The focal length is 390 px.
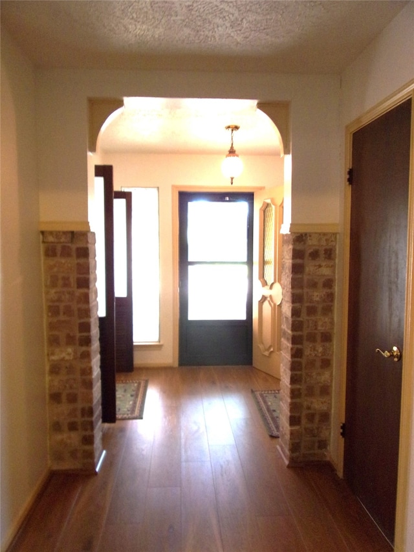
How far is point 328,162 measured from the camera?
8.11 ft

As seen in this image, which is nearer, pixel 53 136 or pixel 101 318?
pixel 53 136

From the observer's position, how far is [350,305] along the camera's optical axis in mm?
2340

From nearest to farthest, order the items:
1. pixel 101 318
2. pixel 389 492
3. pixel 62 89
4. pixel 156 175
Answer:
pixel 389 492 → pixel 62 89 → pixel 101 318 → pixel 156 175

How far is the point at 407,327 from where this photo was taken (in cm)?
173

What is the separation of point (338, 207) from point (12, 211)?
6.24 feet

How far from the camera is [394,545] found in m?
1.81

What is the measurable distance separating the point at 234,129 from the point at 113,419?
8.49ft

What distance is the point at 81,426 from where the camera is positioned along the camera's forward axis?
2.51 meters

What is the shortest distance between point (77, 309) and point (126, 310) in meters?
1.98

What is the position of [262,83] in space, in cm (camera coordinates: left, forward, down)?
(-34, 242, -120)

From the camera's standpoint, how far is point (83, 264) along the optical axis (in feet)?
7.93

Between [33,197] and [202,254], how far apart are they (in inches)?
102

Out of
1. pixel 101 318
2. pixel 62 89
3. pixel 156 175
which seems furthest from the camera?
pixel 156 175

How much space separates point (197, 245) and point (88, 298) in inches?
94.0

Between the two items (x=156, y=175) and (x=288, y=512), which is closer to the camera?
(x=288, y=512)

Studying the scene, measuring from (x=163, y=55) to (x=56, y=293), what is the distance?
5.04 feet

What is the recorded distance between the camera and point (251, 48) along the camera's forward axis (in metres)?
2.11

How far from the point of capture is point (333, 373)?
8.34 feet

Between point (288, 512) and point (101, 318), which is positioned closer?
point (288, 512)

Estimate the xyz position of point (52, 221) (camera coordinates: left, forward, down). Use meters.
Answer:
(0.96, 2.40, -0.34)

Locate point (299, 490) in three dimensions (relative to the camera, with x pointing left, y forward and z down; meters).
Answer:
(-0.55, 2.33, 1.28)

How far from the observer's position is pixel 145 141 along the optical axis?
390 cm
